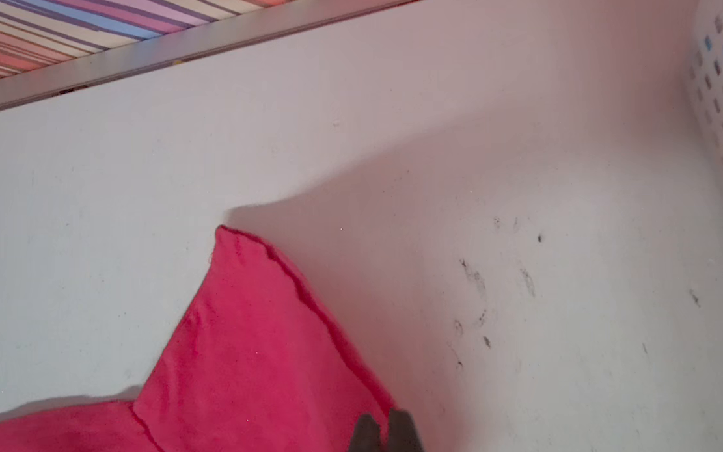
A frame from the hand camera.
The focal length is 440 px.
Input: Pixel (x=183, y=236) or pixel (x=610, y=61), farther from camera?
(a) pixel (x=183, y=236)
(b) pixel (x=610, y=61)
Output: a
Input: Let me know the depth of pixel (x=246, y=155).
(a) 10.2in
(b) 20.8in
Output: a
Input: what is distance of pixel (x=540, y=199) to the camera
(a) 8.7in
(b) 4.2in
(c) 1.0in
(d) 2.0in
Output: a
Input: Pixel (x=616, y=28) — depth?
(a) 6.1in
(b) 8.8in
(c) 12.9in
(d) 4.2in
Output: b
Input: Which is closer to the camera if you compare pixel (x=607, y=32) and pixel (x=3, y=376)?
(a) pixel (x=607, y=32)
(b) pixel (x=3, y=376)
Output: a
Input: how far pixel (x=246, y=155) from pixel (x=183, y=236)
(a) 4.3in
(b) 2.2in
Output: b
